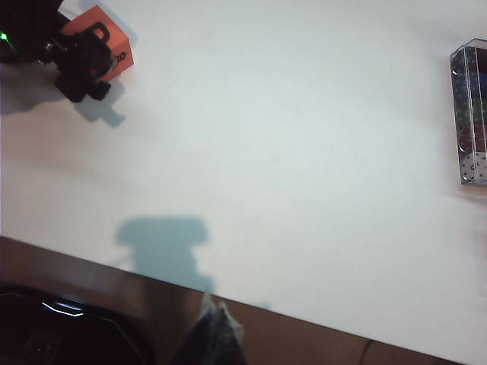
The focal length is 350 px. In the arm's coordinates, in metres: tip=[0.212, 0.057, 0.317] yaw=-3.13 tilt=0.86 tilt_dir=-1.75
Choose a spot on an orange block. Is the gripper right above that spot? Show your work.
Orange block: pixel (119, 43)
Going straight down, the gripper lands at: (183, 290)
Error right in the image ≈ -0.088 m
Error up in the image ≈ 0.250 m
Image right, in the arm's axes = (cos(yaw), sin(yaw)) = (cos(-3.13), sin(-3.13)) = (-1.000, -0.012)
Image up, in the arm's axes = (-sin(yaw), cos(yaw)) = (0.012, -1.000)
Move = error right × image right + error up × image up = -0.088 × (-1.000, -0.012) + 0.250 × (0.012, -1.000) = (0.091, -0.249) m
Target = tip + move = (0.212, 0.057) + (0.091, -0.249) = (0.303, -0.192) m
Distance to move = √(0.091² + (-0.249)²) = 0.265 m
Lined up (within 0.02 m)? 0.265 ≥ 0.02, so no
